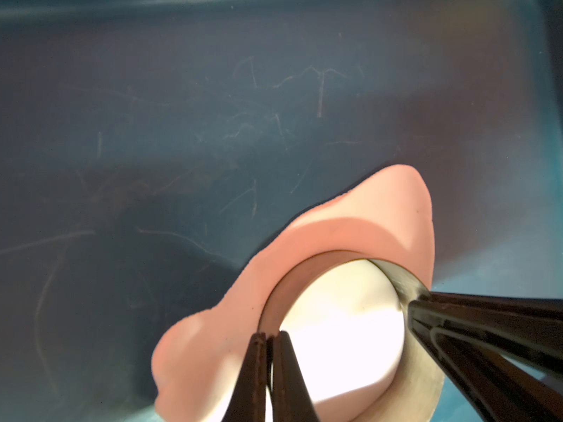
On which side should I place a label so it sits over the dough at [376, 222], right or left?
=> right
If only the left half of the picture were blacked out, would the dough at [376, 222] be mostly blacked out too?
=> no
